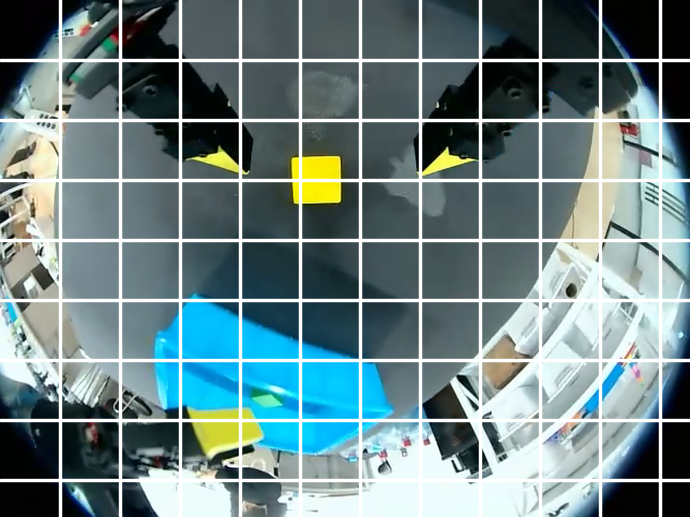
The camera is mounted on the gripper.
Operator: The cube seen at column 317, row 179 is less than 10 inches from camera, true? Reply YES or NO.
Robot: YES
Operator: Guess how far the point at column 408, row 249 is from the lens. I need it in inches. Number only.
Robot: 7.6
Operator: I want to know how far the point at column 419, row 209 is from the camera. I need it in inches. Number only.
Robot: 7.1
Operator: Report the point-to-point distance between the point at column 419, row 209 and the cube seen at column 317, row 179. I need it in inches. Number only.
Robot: 3.7
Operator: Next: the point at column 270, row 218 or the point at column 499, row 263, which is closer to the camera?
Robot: point at column 270, row 218
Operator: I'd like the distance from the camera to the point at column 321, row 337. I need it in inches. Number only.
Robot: 9.0
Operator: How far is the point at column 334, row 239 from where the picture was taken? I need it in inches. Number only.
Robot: 7.3
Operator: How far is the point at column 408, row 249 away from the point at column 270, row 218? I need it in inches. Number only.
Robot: 4.7
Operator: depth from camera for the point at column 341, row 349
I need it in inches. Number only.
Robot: 9.4
